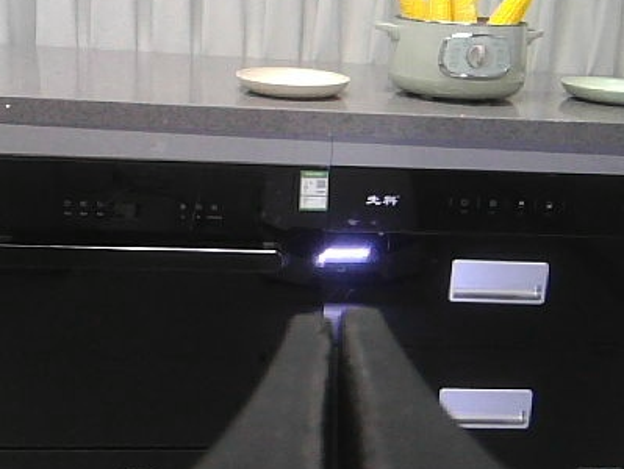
Going straight from the spot at pixel 80,144 to the pot located at 462,63 covers 0.61 m.
The segment joining the spot at pixel 487,213 and the spot at pixel 313,60 has a length of 0.69 m.
A string stretched from the spot at pixel 11,32 to the spot at pixel 169,166 would measure 0.81 m.
Seen from the camera, the pot located at 462,63 lies at a depth of 1.24 m.
In the real scene, the spot at pixel 302,99 and the spot at pixel 393,77 are separated by 0.19 m, point to point.
